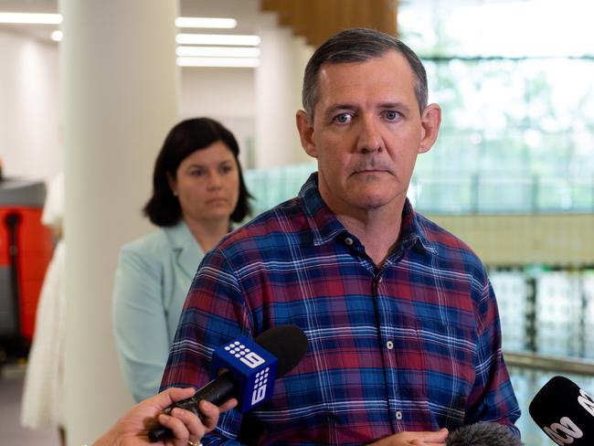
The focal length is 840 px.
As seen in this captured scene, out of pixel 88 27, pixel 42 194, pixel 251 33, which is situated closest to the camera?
pixel 88 27

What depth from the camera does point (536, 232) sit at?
12047mm

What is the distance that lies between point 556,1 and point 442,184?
412 centimetres

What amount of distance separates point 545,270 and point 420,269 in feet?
35.3

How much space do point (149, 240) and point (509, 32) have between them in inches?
495

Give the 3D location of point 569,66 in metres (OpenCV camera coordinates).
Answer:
(4.50, -2.59, 13.88)

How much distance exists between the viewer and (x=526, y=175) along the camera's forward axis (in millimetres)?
13734

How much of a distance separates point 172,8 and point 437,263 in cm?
266

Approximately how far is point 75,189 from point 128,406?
1.04 metres

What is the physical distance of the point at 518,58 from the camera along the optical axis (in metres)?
13.6

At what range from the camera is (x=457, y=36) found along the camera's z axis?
48.3ft

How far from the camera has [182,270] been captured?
9.18ft

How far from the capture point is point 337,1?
728 centimetres

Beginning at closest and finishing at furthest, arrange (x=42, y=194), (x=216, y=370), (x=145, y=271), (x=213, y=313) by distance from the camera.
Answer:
(x=216, y=370), (x=213, y=313), (x=145, y=271), (x=42, y=194)

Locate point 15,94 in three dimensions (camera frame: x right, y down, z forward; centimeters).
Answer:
(-453, -207, 1354)

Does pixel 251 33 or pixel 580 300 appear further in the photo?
pixel 251 33

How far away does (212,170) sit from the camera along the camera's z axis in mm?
2945

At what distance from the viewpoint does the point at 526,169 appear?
13883 millimetres

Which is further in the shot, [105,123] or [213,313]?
[105,123]

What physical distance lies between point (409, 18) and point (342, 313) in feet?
45.7

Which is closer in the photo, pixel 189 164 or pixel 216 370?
pixel 216 370

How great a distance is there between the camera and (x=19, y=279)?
8.12 meters

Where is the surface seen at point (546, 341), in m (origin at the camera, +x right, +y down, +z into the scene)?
(3.25, 1.54, 10.92)
